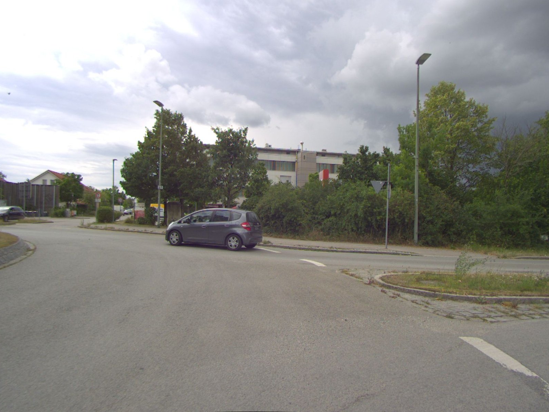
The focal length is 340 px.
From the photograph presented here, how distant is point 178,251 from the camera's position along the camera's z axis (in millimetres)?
9534

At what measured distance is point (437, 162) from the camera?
1923cm

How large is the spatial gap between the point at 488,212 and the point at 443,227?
190cm

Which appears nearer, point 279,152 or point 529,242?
point 529,242

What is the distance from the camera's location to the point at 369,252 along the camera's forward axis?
11425 mm

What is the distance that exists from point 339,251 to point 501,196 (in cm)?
922

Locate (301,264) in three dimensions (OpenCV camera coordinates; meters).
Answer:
(0.63, 1.37, 8.19)

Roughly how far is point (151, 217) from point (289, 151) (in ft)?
171

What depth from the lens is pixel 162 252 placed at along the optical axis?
9037mm

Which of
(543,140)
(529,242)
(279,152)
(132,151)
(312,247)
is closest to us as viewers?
(312,247)

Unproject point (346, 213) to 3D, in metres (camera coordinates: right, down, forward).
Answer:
(3.46, 0.35, 16.69)

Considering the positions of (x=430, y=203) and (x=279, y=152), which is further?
(x=279, y=152)

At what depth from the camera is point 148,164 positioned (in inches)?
956

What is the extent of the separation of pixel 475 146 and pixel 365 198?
9105mm

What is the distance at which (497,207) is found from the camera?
16046 millimetres

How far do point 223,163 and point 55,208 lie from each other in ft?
136

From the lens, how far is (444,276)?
6.65m

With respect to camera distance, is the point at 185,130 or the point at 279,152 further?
the point at 279,152

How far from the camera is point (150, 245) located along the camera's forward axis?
1048cm

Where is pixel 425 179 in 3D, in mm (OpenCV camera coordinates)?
(8196, -1392, 18863)

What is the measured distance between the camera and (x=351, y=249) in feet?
41.8

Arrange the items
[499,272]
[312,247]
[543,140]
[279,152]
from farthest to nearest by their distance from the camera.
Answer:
[279,152] → [543,140] → [312,247] → [499,272]

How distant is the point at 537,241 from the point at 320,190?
10155 millimetres
